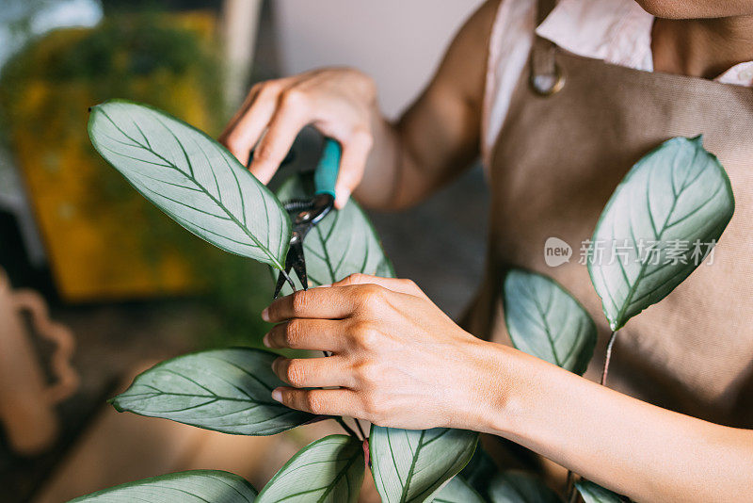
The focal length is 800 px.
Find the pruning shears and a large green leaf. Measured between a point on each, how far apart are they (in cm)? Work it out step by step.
Pruning shears: pixel (310, 212), depth ≈ 59.7 cm
Large green leaf: pixel (192, 179), depth ≈ 48.9 cm
Offset in the image plane ≈ 6.5 cm
Depth offset = 59.7 − 48.9 = 10.8 cm
Distance = √(offset in the image plane² + depth offset²) = √(6.5² + 10.8²) = 12.6 cm
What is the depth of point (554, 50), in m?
0.73
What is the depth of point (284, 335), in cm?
51.6
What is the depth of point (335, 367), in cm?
50.1
